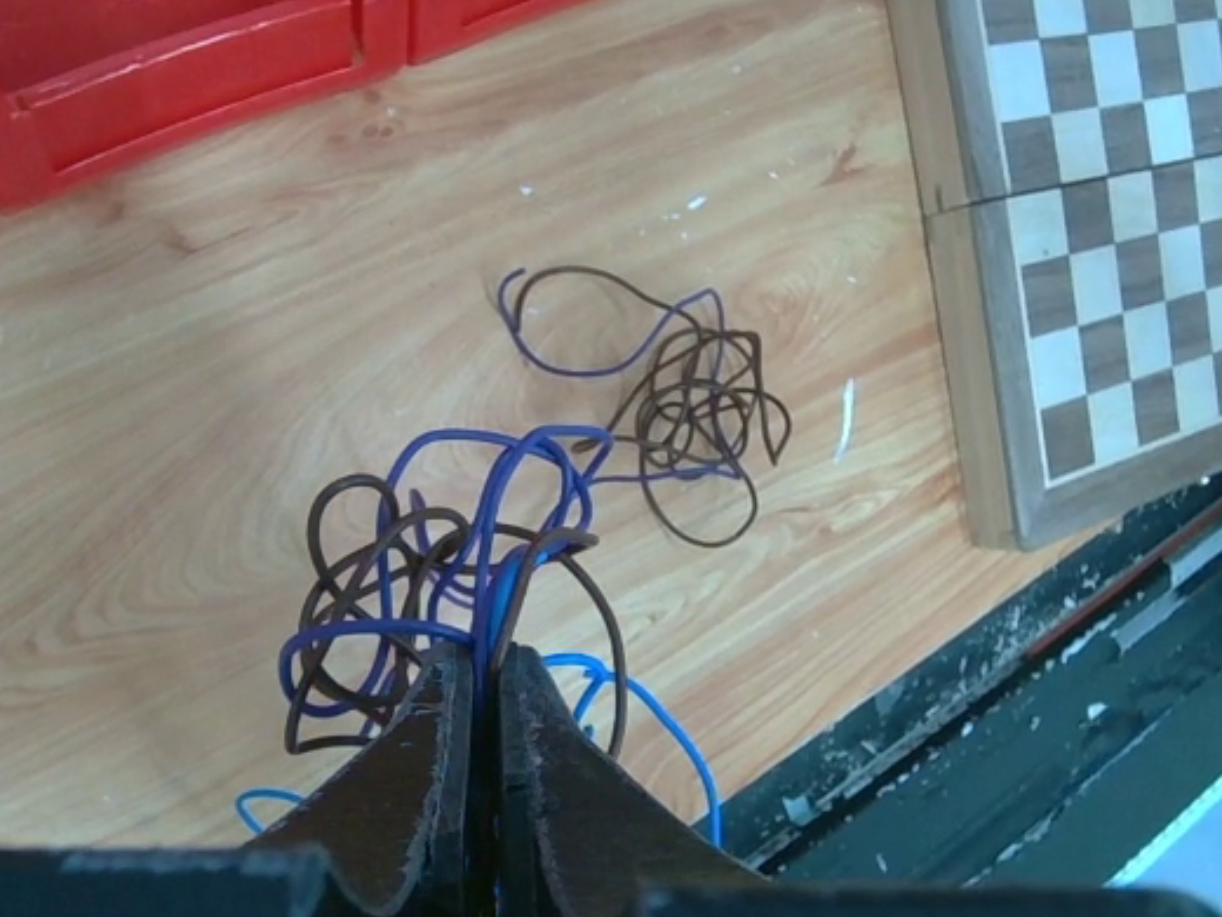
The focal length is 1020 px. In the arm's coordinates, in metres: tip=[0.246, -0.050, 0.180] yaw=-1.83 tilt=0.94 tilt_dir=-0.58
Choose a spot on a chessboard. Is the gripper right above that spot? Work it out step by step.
Chessboard: at (1131, 102)
Where the gripper would land: (259, 591)
Gap right in the picture ≈ 0.368 m
Gap up in the picture ≈ 0.208 m
Picture right, in the arm's axes = (cos(yaw), sin(yaw)) = (cos(-1.83), sin(-1.83)) = (-0.256, -0.967)
Picture up, in the arm's axes = (-sin(yaw), cos(yaw)) = (0.967, -0.256)
Move = gap right * picture right + gap up * picture up = 0.368 * (-0.256, -0.967) + 0.208 * (0.967, -0.256) = (0.107, -0.409) m
New position = tip + move = (0.246, -0.050) + (0.107, -0.409) = (0.353, -0.459) m
Distance to move = sqrt(0.107^2 + (-0.409)^2) = 0.423 m
Lined up (within 0.02 m)? 0.423 >= 0.02, so no
